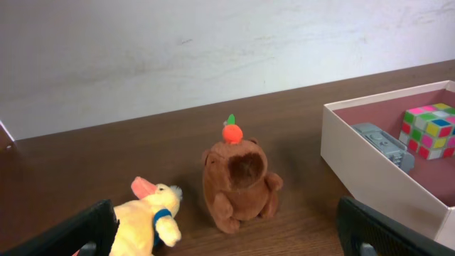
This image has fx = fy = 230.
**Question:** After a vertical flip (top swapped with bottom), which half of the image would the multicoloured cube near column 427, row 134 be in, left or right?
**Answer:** Right

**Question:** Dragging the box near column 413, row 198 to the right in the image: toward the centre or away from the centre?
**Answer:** Away from the centre

